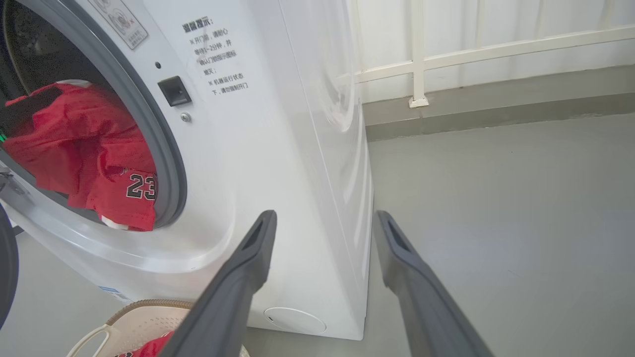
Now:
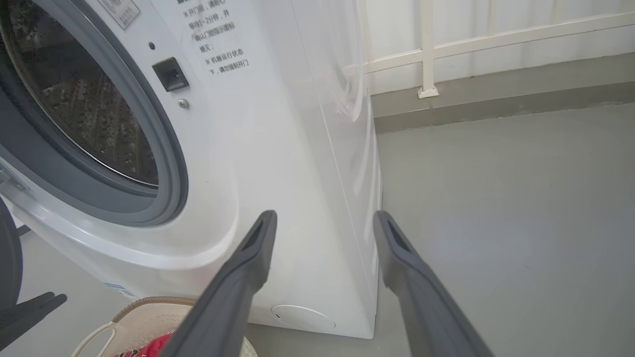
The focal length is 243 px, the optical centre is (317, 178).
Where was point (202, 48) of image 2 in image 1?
[206, 72]
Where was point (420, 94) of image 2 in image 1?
[411, 103]
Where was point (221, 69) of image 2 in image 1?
[223, 90]
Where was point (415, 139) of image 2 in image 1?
[406, 147]
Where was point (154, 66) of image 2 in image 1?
[159, 83]
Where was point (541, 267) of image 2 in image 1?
[523, 271]
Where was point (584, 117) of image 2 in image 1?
[567, 127]
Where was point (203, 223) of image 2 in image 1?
[200, 227]
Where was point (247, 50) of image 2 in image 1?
[247, 74]
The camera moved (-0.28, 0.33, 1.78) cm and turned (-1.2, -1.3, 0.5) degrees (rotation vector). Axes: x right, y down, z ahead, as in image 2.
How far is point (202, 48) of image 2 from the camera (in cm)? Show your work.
In image 1: (206, 72)
Lens distortion: small
Corrected for the turn = (206, 72) rotated by (1.2, 1.3, -0.5) degrees = (211, 68)
Disparity in y = 68 - 48 = 20 px
Pixels from centre = 68 - 178 = -110 px
Depth = (focal length × move down - pixels from centre × move ahead) / disparity = (243 × 0.33 - (-110) × 1.78) / 20 = (80.19 - (-195.8)) / 20 = 275.99 / 20 = 13.8 cm
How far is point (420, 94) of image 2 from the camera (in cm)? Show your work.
In image 1: (411, 103)
Lens distortion: small
Corrected for the turn = (411, 103) rotated by (1.2, 1.3, -0.5) degrees = (417, 96)
Disparity in x = 417 - 420 = -3 px, too small to triangulate
Depth ≈ 85.1 cm
